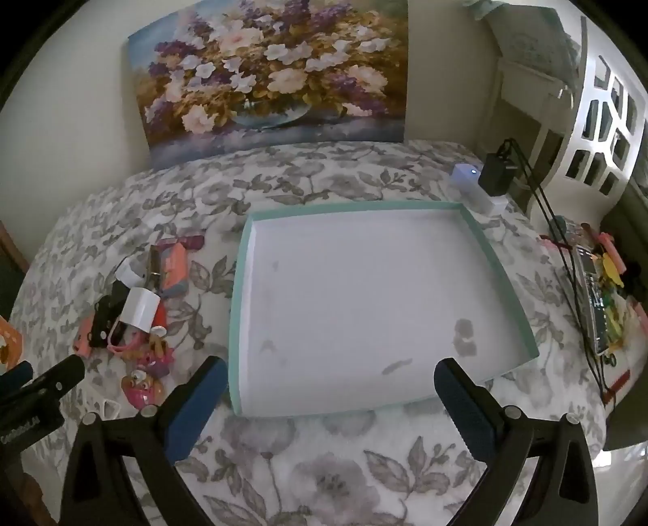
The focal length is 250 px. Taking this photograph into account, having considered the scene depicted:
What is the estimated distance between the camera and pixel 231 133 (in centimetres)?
43.3

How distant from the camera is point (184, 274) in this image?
0.261 meters

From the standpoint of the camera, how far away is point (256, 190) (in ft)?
1.211

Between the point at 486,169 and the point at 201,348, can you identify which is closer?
the point at 201,348

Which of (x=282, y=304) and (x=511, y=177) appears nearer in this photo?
(x=282, y=304)

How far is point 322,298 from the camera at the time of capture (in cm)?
25.5

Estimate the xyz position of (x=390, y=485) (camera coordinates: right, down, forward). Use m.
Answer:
(0.052, 0.168, 0.154)

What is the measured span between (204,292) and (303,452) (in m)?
0.202

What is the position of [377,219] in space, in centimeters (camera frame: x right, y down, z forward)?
(6.4, -8.6, 31.6)

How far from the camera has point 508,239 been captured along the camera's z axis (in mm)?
310

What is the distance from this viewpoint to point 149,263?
0.859 feet

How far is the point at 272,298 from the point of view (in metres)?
0.256

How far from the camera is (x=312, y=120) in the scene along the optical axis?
1.419 ft

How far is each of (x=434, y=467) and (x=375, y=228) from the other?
10.97 inches

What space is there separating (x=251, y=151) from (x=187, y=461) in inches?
21.17

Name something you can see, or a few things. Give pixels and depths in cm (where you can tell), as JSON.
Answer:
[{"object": "shallow teal-rimmed tray", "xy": [502, 275], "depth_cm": 24.2}, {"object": "cluttered strip", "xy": [600, 299]}, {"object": "black plug", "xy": [492, 178], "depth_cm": 30.7}, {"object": "flower painting", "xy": [275, 69]}]

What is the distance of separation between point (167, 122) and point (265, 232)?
416 mm

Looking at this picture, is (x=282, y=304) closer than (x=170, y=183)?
Yes
